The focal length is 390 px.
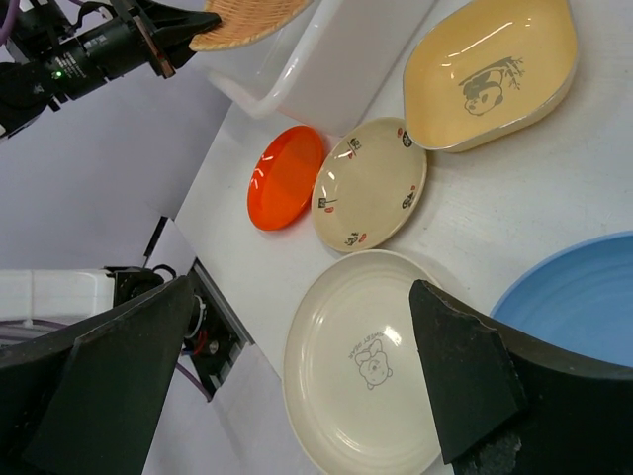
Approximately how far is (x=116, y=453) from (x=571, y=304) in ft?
0.884

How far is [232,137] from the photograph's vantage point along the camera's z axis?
0.718 meters

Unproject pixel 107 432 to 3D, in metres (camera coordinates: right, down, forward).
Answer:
(-0.049, 0.044, 0.089)

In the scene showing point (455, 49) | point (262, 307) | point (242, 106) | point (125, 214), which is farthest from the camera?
point (125, 214)

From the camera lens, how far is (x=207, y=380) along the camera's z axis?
21.48 inches

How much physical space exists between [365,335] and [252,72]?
53.4cm

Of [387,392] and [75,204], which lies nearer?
[387,392]

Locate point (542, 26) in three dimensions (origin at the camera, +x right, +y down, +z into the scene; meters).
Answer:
(0.189, -0.182, 0.321)

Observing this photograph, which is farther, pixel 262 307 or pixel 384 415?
pixel 262 307

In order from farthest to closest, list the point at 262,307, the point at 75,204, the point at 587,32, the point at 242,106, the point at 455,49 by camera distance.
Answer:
the point at 75,204, the point at 262,307, the point at 242,106, the point at 455,49, the point at 587,32

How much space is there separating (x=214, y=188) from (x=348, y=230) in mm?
374

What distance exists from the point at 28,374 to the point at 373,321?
12.67 inches

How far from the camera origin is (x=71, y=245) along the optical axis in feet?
2.486

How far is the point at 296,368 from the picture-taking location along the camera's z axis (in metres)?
0.404

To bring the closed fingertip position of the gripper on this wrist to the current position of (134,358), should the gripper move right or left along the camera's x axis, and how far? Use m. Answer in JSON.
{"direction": "left", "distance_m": 0.042}

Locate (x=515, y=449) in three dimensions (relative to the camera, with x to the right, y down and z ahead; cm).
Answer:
(3.7, 3.9, 7.2)

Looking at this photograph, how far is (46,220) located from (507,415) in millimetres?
844

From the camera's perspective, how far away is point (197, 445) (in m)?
0.521

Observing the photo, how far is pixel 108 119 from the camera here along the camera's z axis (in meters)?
0.703

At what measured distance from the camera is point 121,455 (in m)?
0.096

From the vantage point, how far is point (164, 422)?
60.5 cm

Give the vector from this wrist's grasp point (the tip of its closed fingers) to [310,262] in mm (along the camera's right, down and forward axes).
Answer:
(-2, 6, 310)

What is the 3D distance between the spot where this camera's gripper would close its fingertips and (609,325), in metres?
0.209

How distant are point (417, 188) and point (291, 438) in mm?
284

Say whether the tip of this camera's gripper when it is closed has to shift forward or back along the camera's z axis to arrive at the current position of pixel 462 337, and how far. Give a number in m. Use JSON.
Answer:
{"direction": "back", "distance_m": 0.052}

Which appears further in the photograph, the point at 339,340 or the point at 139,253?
the point at 139,253

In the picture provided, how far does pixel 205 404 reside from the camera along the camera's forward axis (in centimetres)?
53.6
